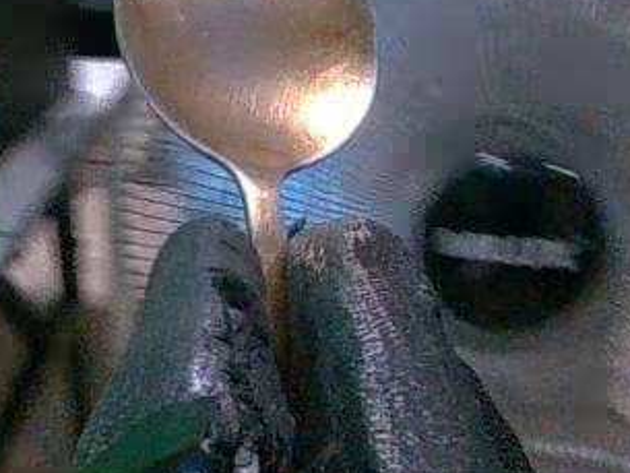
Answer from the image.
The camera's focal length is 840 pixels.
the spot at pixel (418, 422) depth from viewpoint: 6.5 centimetres.
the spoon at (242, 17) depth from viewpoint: 12.7 centimetres.
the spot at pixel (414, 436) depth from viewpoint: 6.4 centimetres.
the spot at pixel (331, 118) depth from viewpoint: 12.8 centimetres.
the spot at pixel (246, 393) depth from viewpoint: 6.5 centimetres.
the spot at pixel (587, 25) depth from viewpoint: 42.9 centimetres.
